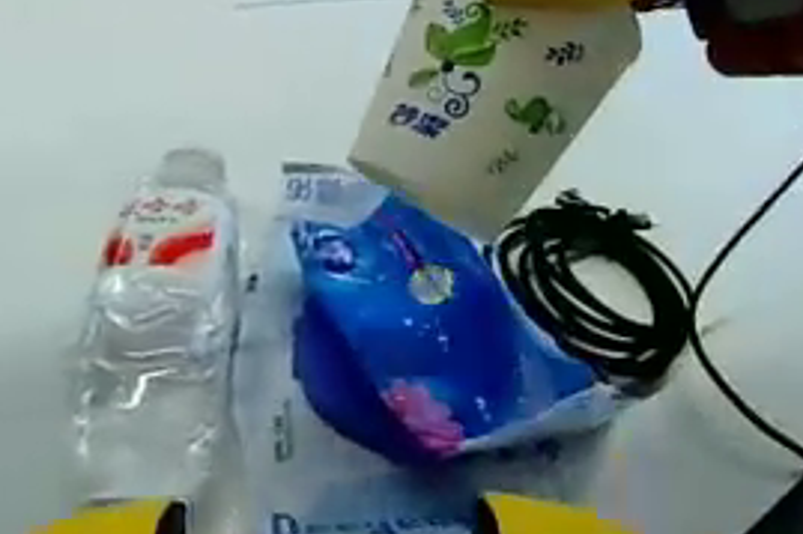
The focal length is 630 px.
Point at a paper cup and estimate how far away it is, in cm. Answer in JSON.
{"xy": [494, 85], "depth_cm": 16.7}
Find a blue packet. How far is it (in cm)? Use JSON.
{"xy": [419, 359], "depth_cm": 22.2}
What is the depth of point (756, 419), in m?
0.231
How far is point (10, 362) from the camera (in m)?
0.238
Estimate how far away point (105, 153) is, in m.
0.362
